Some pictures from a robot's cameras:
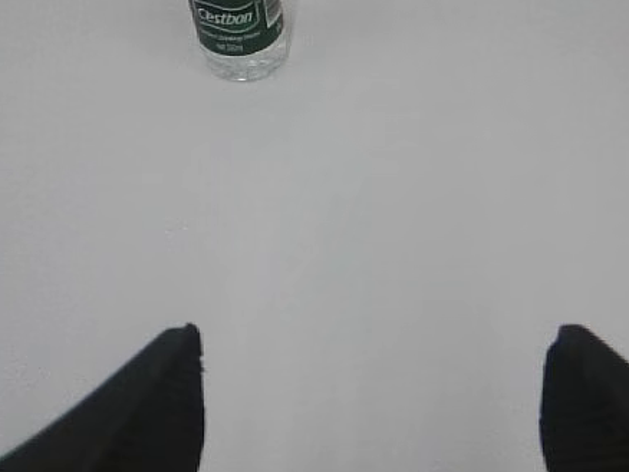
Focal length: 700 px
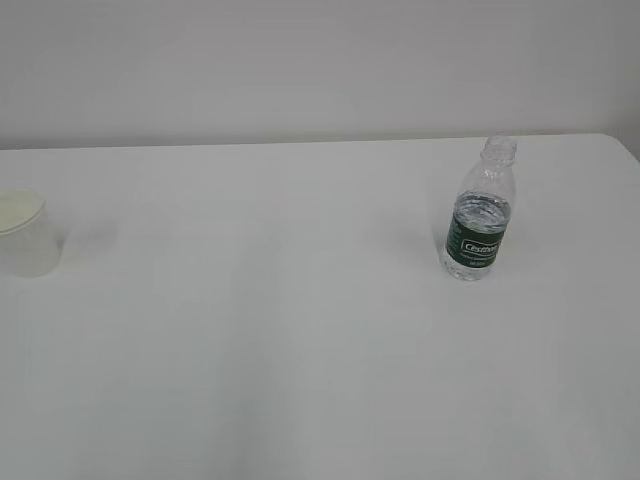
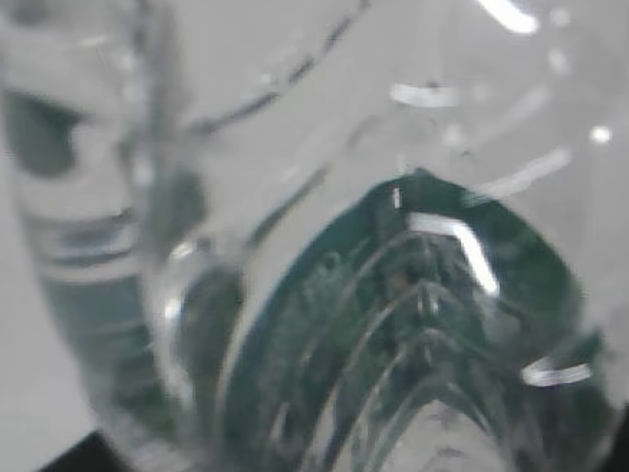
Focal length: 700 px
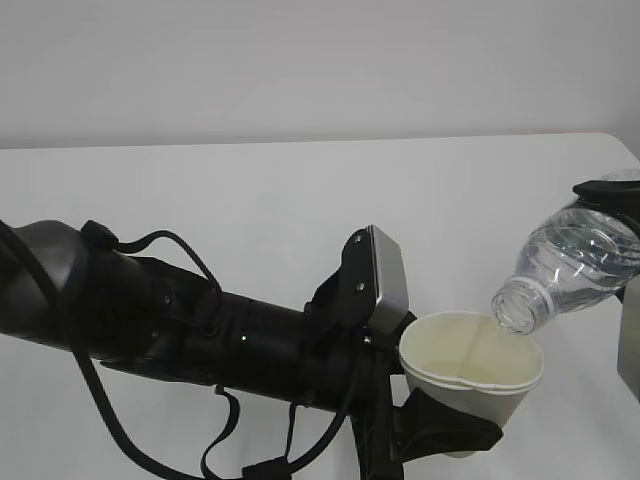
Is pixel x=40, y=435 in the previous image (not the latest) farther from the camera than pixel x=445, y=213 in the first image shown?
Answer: Nope.
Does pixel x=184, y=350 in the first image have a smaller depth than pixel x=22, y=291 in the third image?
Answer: Yep.
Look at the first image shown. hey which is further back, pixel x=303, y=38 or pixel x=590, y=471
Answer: Pixel x=303, y=38.
